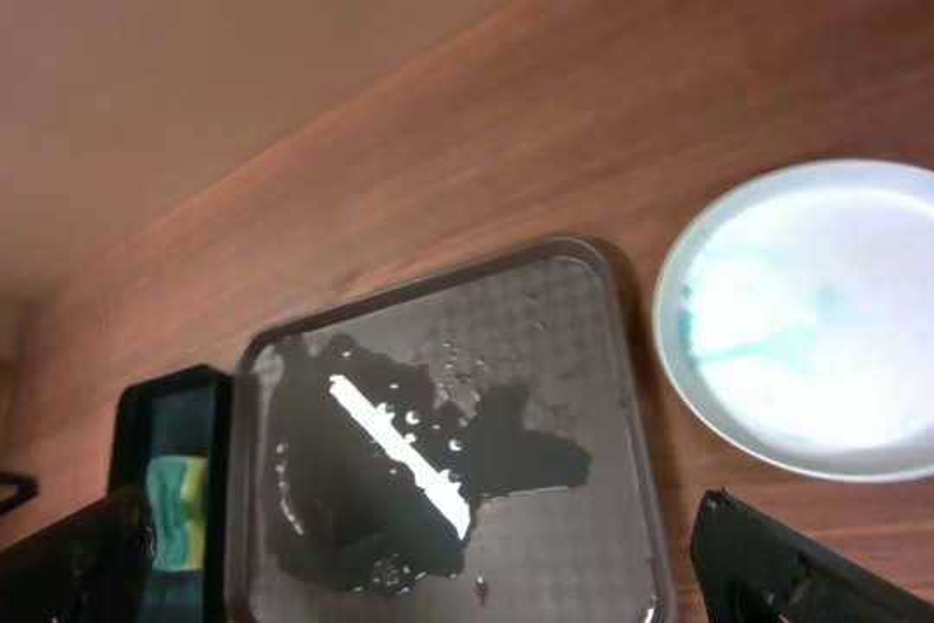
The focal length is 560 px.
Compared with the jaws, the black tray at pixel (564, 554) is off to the right.
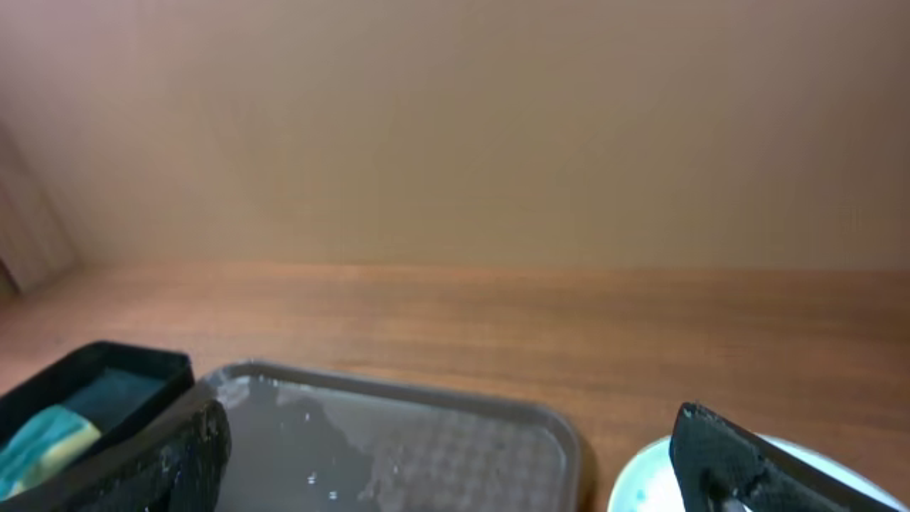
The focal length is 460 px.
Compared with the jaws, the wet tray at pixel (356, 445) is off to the left.
